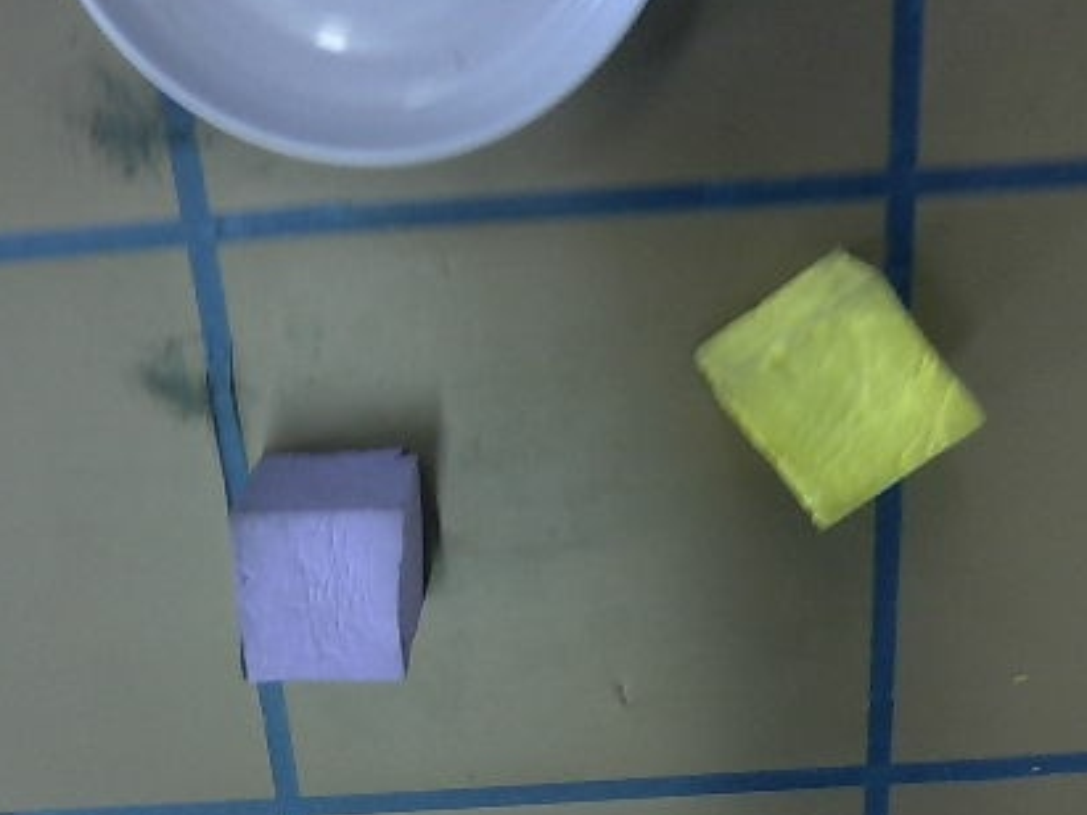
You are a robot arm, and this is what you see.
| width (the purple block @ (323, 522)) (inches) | 2.4 |
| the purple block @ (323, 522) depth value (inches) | 15.5 |
